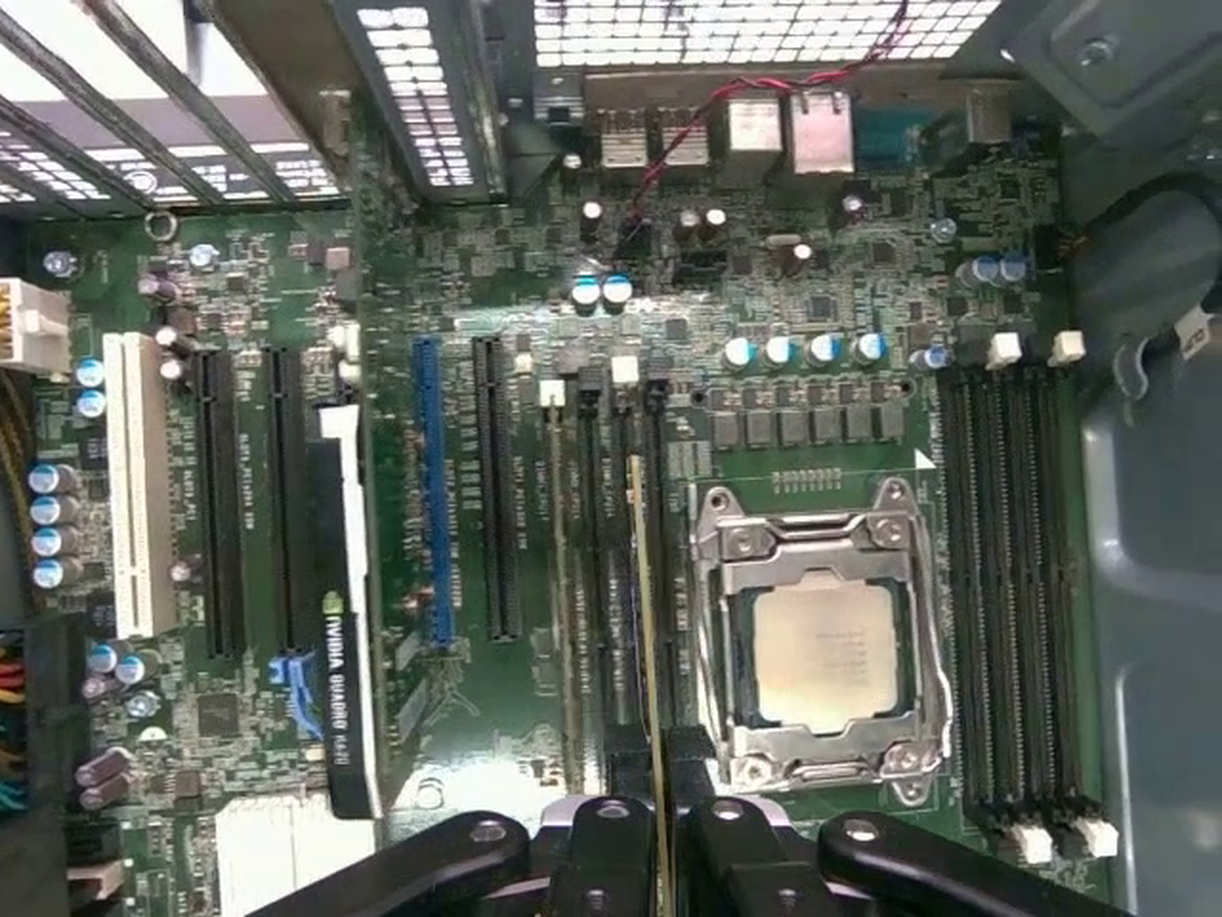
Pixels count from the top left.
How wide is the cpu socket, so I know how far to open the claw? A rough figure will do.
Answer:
Around 77 millimetres across.
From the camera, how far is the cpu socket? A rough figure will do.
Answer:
Depth: 228 millimetres.
